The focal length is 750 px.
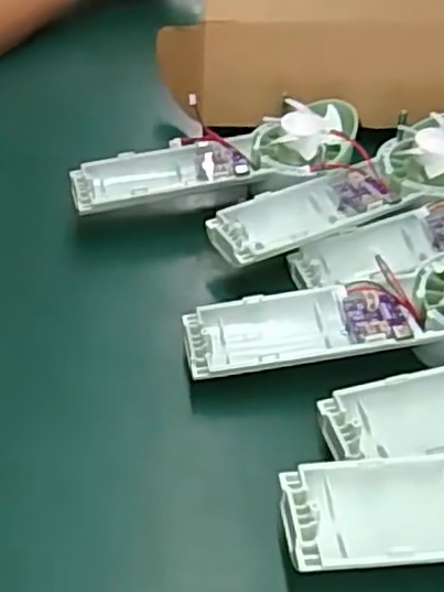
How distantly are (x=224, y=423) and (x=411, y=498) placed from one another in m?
0.091

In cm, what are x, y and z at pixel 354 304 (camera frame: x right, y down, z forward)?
(6.4, 0.4, 37.5)

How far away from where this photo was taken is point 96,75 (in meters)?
0.600

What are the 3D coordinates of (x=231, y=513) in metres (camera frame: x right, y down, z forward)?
(0.004, 0.092, 0.324)

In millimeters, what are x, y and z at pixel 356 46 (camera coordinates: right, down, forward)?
(90, -169, 511)

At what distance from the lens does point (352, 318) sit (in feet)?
1.233

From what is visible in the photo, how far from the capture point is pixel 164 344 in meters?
0.398

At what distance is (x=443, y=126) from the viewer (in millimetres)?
460

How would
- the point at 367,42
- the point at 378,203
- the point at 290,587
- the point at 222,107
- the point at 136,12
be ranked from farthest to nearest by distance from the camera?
the point at 136,12 > the point at 222,107 > the point at 367,42 > the point at 378,203 > the point at 290,587

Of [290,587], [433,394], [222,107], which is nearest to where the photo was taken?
[290,587]

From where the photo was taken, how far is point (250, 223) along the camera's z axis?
432mm

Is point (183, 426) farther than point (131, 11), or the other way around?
point (131, 11)

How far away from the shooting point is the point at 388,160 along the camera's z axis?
0.466 metres

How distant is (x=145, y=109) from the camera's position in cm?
56.9

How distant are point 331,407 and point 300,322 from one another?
0.187 ft

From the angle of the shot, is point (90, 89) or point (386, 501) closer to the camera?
point (386, 501)

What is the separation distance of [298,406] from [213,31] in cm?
28.2

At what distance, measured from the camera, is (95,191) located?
455 mm

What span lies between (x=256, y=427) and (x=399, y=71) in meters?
0.289

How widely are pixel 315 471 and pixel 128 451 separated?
0.092m

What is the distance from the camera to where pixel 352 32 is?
1.660ft

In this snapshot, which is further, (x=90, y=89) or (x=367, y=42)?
(x=90, y=89)

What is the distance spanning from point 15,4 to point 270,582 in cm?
51.2
